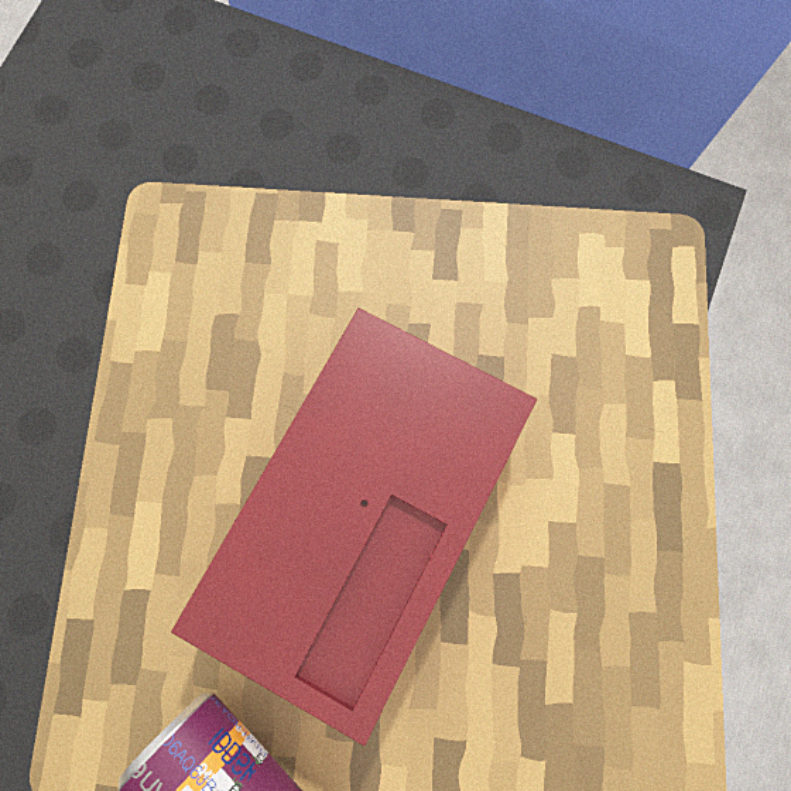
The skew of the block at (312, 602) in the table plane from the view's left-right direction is 62°.
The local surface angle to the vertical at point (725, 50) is 0°.
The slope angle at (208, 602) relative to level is 0°.
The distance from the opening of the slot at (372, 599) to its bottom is 0.8 cm.
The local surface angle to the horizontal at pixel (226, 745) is 58°.
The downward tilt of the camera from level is 78°.
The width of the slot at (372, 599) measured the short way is 3.5 cm.
